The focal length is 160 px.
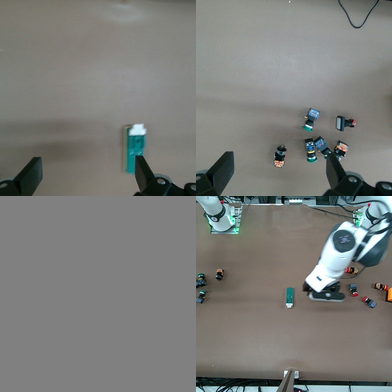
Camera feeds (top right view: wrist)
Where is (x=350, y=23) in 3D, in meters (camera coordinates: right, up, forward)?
(0.199, 0.263, 0.553)

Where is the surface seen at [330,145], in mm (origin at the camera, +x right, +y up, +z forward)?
(137, -179, 595)

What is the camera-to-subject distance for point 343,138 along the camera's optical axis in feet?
1.95

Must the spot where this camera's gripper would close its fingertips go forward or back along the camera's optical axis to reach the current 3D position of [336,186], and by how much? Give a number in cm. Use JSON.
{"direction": "back", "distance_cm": 6.2}

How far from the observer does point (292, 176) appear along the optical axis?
0.60m

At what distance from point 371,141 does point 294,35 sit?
1.590 feet

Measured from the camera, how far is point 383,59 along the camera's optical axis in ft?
1.86

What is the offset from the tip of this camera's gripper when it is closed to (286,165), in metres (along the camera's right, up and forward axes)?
(-0.016, -0.197, 0.436)

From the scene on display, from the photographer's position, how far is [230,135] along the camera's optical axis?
0.58m

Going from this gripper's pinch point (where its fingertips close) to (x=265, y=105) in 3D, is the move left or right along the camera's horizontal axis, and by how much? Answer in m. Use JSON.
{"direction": "left", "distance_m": 0.092}

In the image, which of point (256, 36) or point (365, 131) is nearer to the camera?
point (256, 36)

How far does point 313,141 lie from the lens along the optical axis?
22.28 inches

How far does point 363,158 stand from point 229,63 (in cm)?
61.0

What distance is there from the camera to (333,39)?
0.56 m

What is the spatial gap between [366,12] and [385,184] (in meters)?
0.61

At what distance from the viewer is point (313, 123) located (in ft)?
1.84

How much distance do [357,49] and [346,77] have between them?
108mm

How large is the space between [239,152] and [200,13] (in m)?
0.51

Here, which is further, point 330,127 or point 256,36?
point 330,127

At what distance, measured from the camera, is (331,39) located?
558 mm

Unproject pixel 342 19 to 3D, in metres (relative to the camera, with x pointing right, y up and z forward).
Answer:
(0.169, 0.275, 0.552)

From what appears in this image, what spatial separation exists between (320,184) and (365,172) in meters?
0.18

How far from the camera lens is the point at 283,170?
23.65 inches

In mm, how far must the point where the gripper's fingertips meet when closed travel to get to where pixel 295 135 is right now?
433
